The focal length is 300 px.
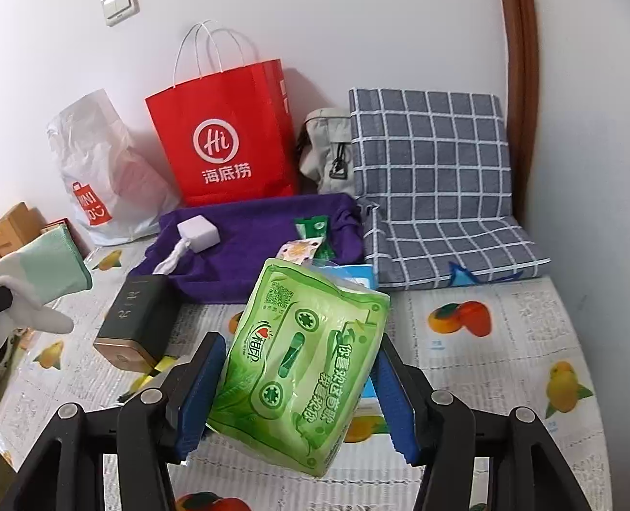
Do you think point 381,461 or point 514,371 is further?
point 514,371

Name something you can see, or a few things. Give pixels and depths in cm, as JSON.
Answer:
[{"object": "dark box", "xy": [135, 320], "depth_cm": 30.4}, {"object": "green tissue pack", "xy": [301, 368], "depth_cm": 9.5}]

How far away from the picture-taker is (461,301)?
0.343 m

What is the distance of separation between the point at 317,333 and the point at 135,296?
0.331 m

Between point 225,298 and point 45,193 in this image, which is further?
point 45,193

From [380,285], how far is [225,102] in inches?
14.68

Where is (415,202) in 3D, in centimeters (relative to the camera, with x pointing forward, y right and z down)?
(43.7, 15.5, -8.2)

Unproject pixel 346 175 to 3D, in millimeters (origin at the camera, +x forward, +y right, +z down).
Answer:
(490, 54, -135)

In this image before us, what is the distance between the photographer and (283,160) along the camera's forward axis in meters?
0.499

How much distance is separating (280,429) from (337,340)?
3.7cm

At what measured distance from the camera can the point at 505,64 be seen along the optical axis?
0.438 metres

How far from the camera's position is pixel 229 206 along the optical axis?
532 mm

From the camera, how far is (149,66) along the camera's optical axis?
0.470 m

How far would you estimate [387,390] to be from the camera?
89mm

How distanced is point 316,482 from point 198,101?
548mm

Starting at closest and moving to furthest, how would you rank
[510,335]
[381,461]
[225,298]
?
[381,461] → [510,335] → [225,298]

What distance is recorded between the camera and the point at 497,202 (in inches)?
16.69

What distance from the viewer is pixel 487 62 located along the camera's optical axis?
1.462 ft
